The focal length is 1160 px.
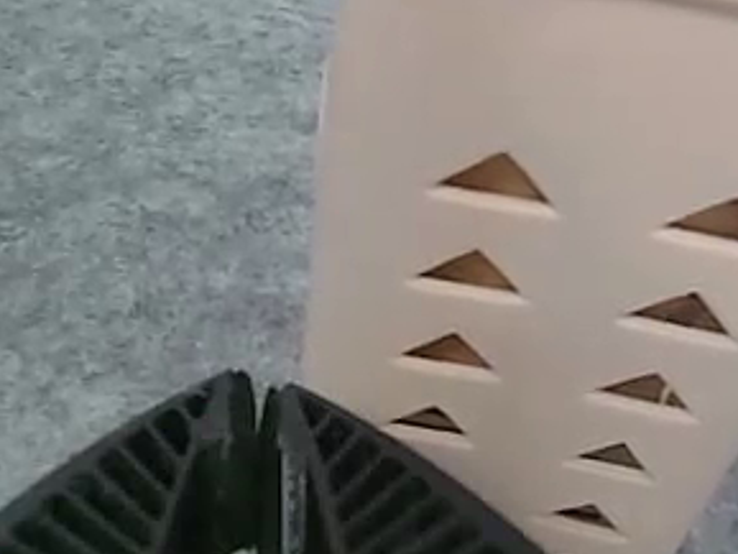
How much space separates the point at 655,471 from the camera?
0.152 metres

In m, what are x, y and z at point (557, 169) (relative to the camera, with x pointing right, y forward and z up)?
(0.019, 0.117, 0.011)

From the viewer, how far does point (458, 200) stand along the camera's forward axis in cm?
12.2

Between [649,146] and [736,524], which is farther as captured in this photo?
[736,524]

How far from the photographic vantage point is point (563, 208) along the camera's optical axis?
0.394ft

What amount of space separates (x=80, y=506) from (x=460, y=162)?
49 millimetres

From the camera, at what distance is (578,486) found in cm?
15.7

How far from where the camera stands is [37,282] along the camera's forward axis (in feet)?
0.852

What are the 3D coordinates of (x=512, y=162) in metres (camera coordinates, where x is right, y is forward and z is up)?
(0.014, 0.118, 0.012)

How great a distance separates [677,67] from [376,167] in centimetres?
3.2

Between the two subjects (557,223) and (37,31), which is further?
(37,31)

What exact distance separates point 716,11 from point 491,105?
0.022 metres

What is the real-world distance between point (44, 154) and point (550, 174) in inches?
7.66

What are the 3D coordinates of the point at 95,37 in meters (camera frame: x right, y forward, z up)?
(-0.076, 0.313, 0.066)

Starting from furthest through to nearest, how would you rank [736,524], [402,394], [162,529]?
[736,524]
[402,394]
[162,529]

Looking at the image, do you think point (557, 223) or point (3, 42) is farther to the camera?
point (3, 42)

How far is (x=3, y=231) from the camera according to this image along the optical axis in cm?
26.8

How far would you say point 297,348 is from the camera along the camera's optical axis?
0.838ft

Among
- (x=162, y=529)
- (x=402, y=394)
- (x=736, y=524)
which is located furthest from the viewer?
(x=736, y=524)

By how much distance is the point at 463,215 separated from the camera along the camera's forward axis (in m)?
0.123

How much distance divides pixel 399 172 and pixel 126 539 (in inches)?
1.80

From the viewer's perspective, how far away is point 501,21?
0.345 ft
